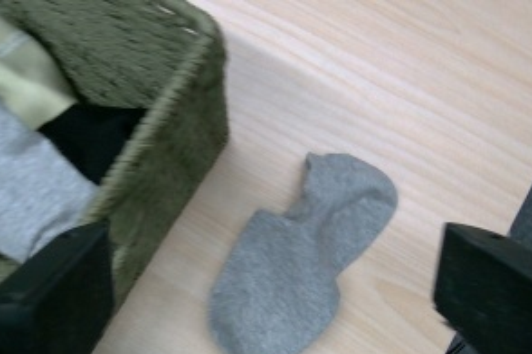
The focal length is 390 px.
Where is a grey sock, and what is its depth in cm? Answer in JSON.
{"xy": [274, 298], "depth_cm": 24.6}
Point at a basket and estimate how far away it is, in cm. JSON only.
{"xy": [136, 49], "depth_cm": 20.0}
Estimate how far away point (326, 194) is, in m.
0.248
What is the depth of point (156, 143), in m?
0.146
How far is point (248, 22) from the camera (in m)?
0.266
